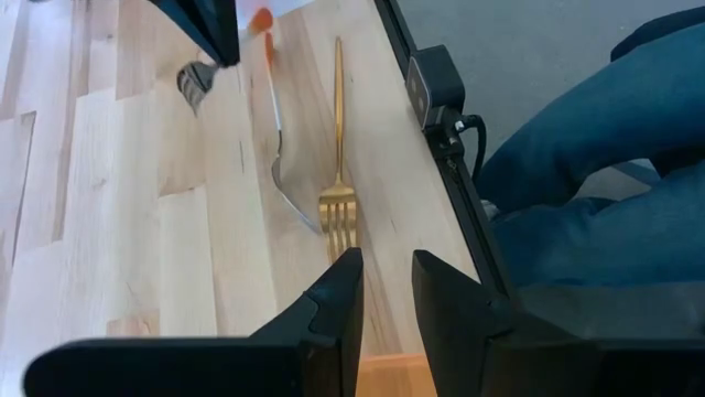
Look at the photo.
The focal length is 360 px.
Q1. Please say whether the fork at 336,202 lies to the right of the robot's hand.
A1. Nope

Q2. what's the forward distance to the fork at 336,202 from the fingertips along the gripper's axis
Reply in plain English.
A2. The fingertips would draw level with the fork at 336,202 after a forward move of 147 millimeters.

